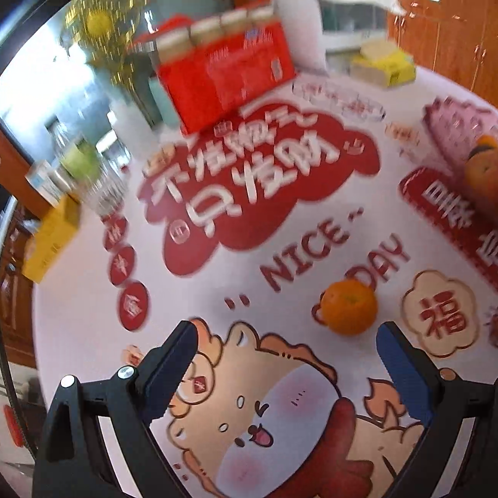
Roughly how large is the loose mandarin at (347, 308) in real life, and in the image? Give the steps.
Physical size ≈ 4.4 cm
Edges: (334, 331), (363, 281)
Apparent size = √((363 − 334)² + (331 − 281)²) = 58 px
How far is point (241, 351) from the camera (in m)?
0.195
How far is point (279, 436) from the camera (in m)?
0.157
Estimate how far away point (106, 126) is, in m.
0.317
